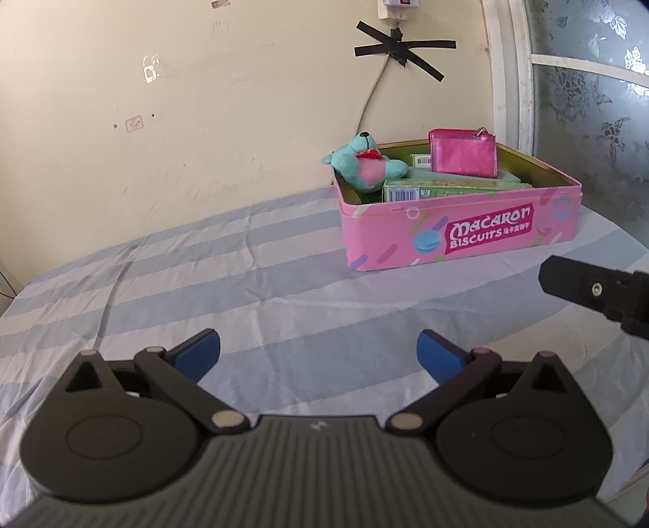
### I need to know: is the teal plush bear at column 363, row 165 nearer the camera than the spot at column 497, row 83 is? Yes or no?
Yes

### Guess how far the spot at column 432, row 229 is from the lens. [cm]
Looks like 26.2 cm.

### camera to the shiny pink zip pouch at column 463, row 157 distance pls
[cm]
It's 35.1 cm away.

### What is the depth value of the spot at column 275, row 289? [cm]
About 29.1 cm.

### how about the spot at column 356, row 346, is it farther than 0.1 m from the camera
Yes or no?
Yes

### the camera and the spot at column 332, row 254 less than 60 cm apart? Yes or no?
Yes

